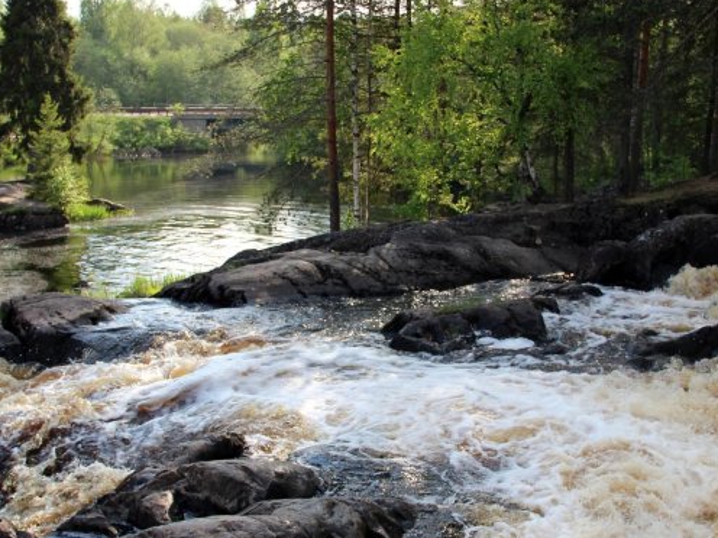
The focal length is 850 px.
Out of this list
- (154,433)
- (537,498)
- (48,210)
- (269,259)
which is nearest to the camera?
(537,498)

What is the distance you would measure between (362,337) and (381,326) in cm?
110

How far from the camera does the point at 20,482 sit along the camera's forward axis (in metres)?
11.1

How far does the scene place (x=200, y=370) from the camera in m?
14.0

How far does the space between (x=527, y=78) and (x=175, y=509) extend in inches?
769

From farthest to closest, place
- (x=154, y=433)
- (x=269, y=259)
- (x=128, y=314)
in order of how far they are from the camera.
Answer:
(x=269, y=259), (x=128, y=314), (x=154, y=433)

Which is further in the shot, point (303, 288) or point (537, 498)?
point (303, 288)

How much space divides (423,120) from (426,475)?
18585mm

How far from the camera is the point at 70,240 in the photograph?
1443 inches

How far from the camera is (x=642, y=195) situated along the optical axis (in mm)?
24959

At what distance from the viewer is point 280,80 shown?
92.8 feet

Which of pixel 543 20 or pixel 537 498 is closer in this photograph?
pixel 537 498

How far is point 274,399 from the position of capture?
1272 cm

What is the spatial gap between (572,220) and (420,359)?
11.0 meters

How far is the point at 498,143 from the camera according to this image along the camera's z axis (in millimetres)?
26820

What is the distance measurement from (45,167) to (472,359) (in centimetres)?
3370

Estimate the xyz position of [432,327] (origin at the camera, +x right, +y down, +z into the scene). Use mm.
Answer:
(1348, 1082, 15636)

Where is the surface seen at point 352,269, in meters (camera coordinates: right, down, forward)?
(-0.16, 0.02, 20.82)

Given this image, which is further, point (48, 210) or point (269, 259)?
point (48, 210)

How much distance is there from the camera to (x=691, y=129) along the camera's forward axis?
34697 millimetres

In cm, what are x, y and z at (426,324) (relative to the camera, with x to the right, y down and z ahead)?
(125, 103, 1571)

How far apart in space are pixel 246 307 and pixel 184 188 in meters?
41.1

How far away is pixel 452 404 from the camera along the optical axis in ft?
39.1
